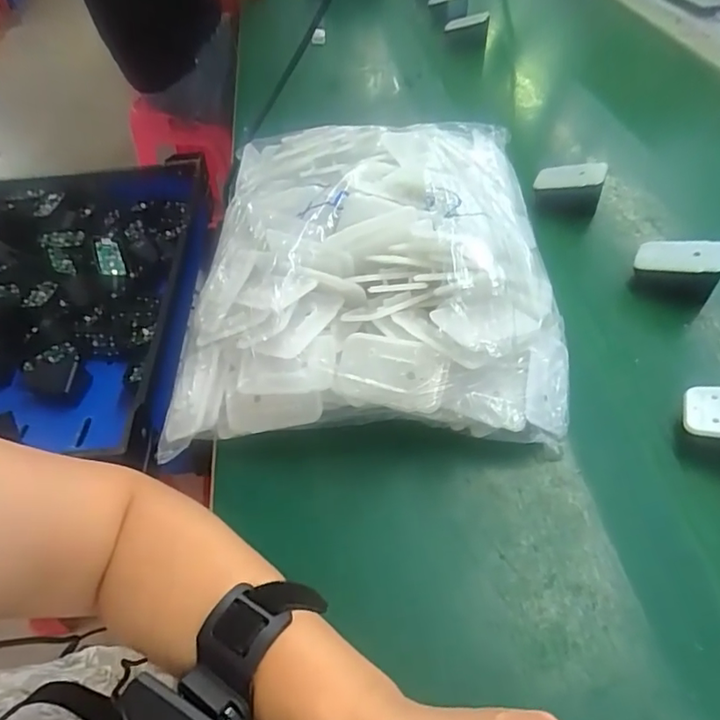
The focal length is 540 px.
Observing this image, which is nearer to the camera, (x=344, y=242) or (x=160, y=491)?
(x=160, y=491)

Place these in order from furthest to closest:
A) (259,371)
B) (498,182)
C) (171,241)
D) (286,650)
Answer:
(171,241), (498,182), (259,371), (286,650)

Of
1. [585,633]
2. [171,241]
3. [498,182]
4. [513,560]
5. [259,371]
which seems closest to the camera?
[585,633]

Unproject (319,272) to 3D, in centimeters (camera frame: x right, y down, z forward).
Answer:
(-2.9, -6.1, 37.8)

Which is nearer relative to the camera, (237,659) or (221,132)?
(237,659)

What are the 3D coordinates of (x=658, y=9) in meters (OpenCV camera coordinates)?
(0.462, -0.542, 0.828)

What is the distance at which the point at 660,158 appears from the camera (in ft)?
4.291

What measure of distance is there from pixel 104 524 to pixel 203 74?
43.21 inches

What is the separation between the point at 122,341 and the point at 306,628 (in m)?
0.534

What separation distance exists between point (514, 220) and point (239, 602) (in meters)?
0.319

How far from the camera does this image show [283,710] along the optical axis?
0.222m

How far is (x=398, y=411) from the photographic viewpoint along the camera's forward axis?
14.07 inches

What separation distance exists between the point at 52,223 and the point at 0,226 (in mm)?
66

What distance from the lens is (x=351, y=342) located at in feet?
1.124

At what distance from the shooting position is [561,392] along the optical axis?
1.212 ft

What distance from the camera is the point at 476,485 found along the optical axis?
0.356 meters

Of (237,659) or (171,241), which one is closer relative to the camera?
(237,659)

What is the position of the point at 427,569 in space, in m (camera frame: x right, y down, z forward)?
(0.040, 0.126, 0.321)

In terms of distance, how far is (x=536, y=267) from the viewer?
15.32 inches

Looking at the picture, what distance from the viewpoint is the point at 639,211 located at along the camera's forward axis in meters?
0.526

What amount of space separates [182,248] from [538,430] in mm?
555

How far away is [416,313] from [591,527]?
17.7 centimetres

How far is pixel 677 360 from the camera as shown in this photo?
42.6 cm
